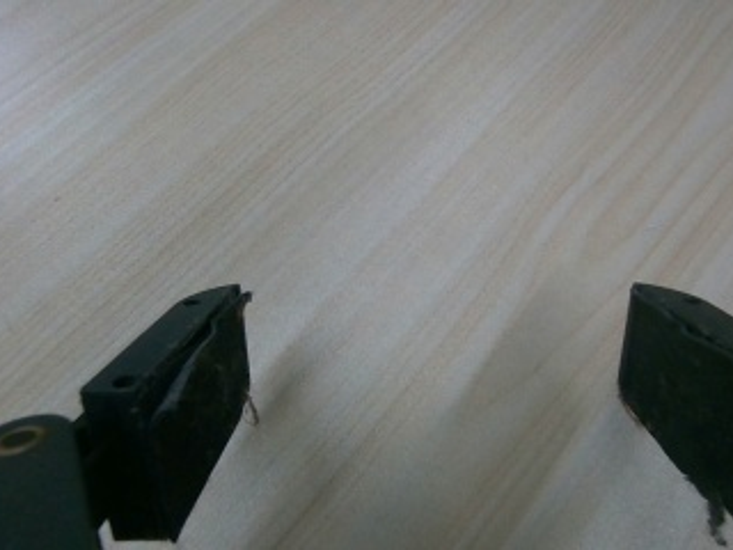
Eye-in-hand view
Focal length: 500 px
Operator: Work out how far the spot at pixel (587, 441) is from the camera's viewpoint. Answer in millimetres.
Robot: 111 millimetres
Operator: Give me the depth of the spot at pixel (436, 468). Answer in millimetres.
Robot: 111 millimetres
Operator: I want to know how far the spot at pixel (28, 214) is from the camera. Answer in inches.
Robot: 5.5 inches
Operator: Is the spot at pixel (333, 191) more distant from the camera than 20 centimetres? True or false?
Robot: False
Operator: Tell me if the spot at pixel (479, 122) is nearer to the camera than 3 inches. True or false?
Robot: False
